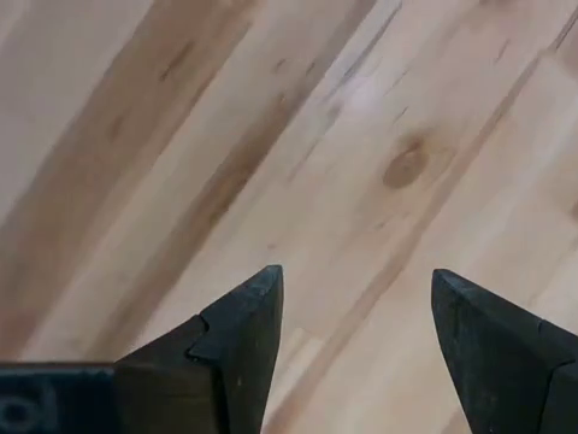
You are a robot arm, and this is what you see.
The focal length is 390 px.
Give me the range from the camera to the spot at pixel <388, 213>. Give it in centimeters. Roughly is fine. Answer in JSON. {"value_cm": 21}
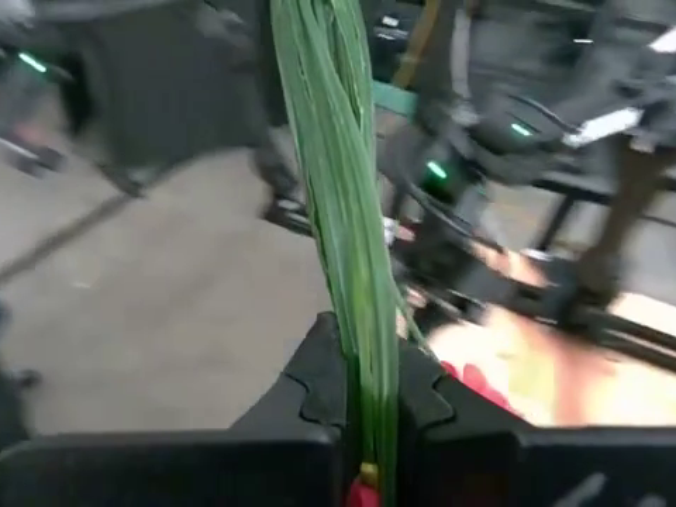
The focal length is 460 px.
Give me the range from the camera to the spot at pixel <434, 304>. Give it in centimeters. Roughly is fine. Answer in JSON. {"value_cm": 47}
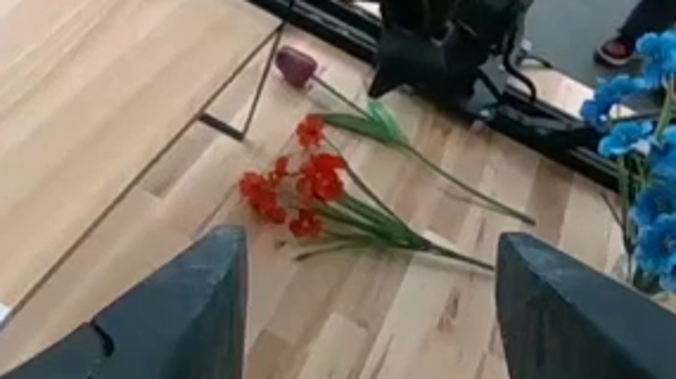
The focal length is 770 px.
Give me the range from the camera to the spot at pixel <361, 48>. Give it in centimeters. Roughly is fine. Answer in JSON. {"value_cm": 91}
